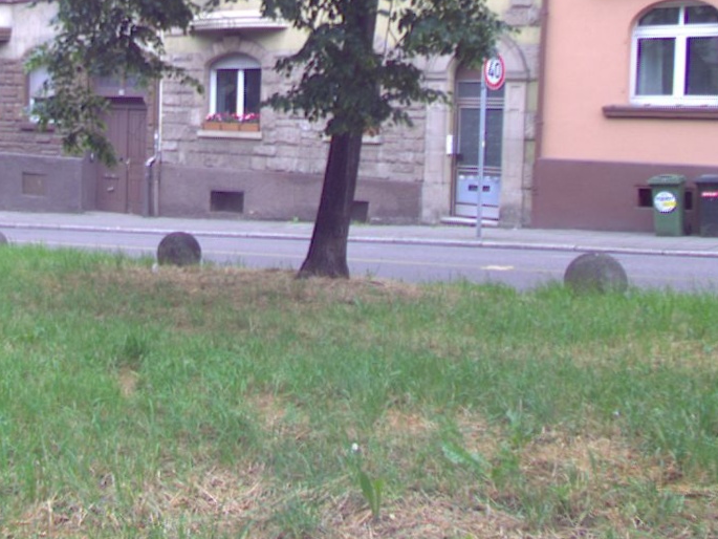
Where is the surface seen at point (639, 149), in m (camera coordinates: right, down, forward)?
(4.44, -1.93, 18.00)

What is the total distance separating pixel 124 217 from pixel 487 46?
1868 centimetres

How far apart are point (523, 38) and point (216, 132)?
15.9m

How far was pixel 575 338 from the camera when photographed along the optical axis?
661 centimetres

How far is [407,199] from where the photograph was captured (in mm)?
20069

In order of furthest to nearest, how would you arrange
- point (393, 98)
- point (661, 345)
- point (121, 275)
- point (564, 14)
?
point (564, 14)
point (121, 275)
point (393, 98)
point (661, 345)

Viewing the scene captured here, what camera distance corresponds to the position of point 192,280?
31.2 ft

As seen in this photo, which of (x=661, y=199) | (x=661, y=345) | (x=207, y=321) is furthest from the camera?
(x=661, y=199)

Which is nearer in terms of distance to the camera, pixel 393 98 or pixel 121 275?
pixel 393 98

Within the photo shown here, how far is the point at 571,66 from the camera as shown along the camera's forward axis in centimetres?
1828

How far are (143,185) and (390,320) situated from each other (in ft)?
59.3

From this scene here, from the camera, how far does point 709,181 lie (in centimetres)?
1685

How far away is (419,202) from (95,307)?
1275cm

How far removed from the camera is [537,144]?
1881 centimetres

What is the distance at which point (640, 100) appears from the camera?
18.1 m

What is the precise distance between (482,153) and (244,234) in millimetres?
5100

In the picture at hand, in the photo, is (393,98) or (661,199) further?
(661,199)

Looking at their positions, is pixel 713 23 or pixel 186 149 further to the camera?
pixel 186 149

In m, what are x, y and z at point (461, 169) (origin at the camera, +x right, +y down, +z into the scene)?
(1.82, -1.82, 19.96)

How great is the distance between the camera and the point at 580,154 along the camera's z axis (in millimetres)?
18520

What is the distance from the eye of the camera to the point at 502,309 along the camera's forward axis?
7950 mm

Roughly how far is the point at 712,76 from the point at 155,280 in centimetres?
1164

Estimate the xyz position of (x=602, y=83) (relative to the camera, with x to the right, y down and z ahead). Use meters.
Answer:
(3.94, -3.04, 18.19)
